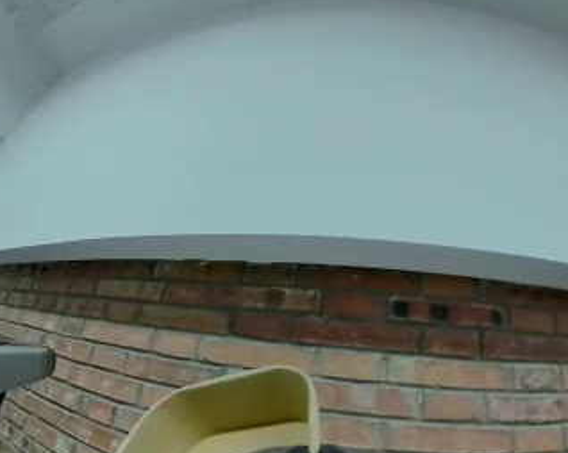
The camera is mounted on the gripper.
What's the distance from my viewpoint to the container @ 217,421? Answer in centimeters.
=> 13cm
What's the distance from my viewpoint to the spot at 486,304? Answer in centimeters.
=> 41cm
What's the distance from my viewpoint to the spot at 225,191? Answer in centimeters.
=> 50cm
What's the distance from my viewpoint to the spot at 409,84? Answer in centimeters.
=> 64cm
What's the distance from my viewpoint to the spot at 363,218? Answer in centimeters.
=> 41cm
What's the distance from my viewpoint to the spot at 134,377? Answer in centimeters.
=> 46cm
